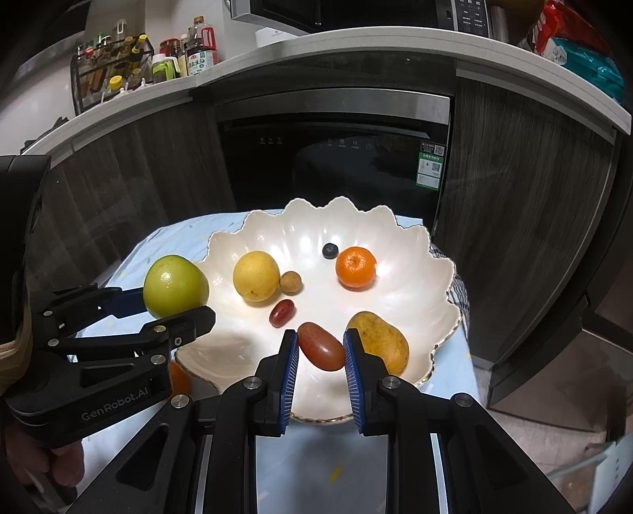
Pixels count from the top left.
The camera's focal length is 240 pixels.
the blueberry at (329, 250) z-depth: 0.33 m.
true distance the tangerine at (355, 267) to the yellow citrus at (256, 276): 0.11 m.
the small brown fruit at (291, 282) ↔ point (317, 419) distance: 0.17 m.
